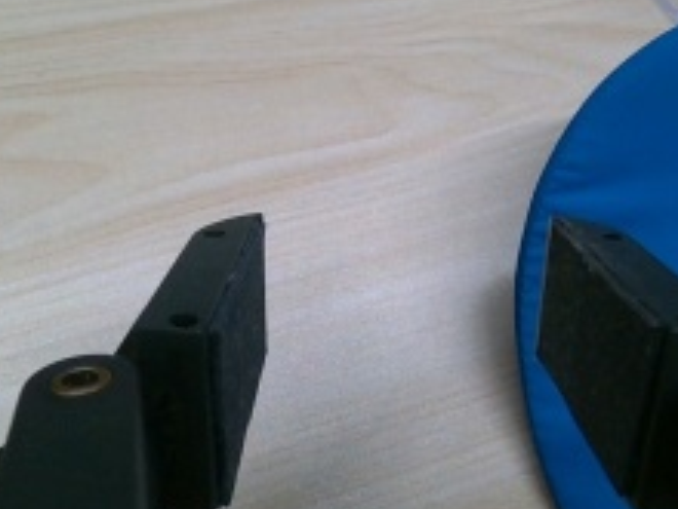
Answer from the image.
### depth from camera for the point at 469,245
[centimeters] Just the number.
16.0

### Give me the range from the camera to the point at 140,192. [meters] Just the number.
0.161

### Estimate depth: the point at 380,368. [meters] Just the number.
0.141

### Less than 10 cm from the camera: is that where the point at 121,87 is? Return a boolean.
False

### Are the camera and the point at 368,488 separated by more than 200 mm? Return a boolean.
False

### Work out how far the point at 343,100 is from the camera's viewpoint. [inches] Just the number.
7.2

